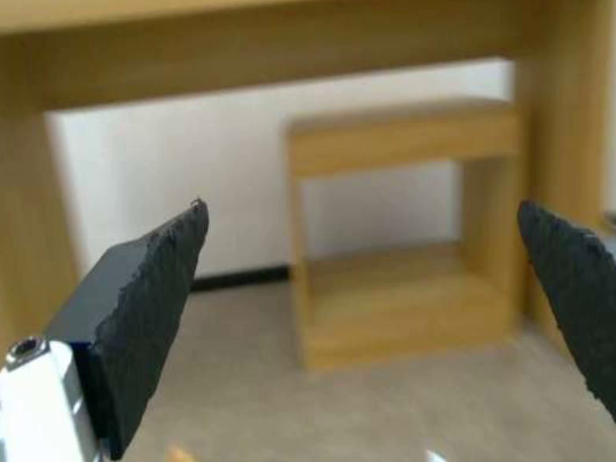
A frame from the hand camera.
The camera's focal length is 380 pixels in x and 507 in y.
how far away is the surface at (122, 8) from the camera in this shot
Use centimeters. About 68.9 cm.
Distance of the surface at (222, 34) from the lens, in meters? About 0.972 m.
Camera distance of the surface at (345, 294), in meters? About 1.106 m.
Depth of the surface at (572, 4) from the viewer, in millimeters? About 748 mm.
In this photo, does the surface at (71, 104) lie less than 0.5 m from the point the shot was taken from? No.
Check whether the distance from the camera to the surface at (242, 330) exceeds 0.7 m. Yes.
